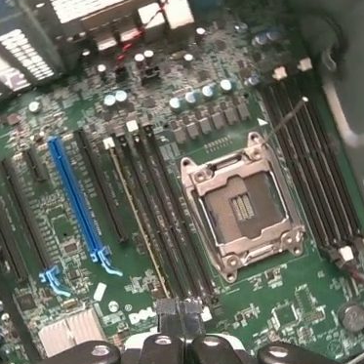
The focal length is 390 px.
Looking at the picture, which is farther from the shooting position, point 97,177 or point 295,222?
point 295,222

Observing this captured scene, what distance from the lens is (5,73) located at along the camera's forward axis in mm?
242

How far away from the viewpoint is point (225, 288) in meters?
0.301

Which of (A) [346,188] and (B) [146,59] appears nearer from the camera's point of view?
(B) [146,59]

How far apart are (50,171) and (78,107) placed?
5.3 cm

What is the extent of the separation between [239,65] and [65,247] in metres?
0.193

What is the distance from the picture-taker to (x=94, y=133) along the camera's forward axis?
0.291 metres

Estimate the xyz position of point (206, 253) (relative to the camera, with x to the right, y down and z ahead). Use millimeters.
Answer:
(19, 55, 299)

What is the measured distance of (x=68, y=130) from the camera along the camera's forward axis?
0.290 m

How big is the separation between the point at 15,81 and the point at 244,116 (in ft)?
0.552

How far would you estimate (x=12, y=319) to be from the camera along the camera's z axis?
277mm

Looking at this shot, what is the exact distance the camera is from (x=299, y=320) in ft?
1.006

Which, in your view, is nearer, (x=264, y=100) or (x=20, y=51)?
(x=20, y=51)

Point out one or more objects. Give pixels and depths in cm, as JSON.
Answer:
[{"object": "empty processor socket", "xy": [241, 210], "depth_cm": 30.0}, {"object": "green motherboard", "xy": [68, 237], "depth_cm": 28.9}]

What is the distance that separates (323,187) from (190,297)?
13.4cm

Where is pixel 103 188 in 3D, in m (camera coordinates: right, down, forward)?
(-0.059, 0.005, 0.283)

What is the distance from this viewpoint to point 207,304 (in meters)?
0.290

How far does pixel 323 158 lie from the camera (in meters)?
0.308
